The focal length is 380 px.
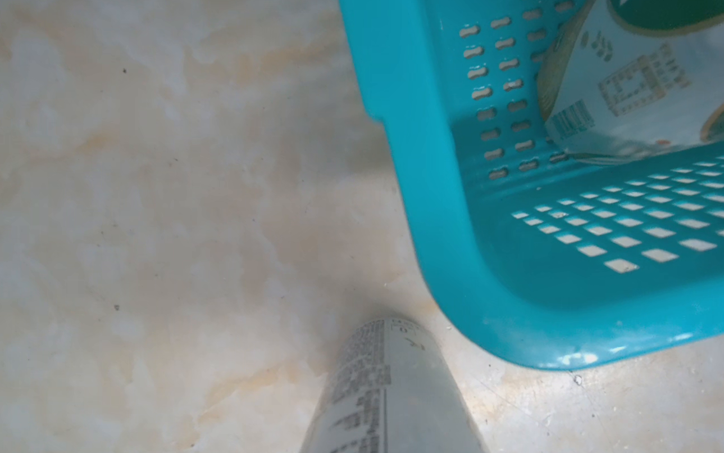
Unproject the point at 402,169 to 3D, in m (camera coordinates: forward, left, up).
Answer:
(0.083, -0.009, 0.011)

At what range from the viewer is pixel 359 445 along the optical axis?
0.079 metres

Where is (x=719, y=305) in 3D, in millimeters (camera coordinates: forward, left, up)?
(80, -81, -17)

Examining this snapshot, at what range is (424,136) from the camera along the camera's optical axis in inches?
3.23

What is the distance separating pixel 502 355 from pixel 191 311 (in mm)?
160

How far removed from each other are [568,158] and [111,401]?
254 mm

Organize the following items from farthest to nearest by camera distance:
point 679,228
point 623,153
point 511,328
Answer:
point 623,153
point 679,228
point 511,328

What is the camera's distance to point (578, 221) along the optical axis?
5.53 inches

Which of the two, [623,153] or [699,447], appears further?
[699,447]

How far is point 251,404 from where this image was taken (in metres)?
0.191

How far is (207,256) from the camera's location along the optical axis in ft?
0.623

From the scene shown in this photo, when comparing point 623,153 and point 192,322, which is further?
point 192,322

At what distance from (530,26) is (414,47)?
0.422ft

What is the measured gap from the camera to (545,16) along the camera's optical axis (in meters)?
0.178

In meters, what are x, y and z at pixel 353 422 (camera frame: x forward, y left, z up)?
(0.090, 0.002, -0.046)

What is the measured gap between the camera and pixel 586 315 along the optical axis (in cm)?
8.2

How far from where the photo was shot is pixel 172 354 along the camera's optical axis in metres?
0.192

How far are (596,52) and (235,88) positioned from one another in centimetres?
15.0

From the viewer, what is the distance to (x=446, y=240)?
8.2 cm

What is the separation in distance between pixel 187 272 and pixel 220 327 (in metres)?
0.030

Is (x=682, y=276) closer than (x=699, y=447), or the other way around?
(x=682, y=276)

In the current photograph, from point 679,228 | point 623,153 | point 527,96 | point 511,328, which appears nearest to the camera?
point 511,328

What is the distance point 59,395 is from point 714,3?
28.7cm
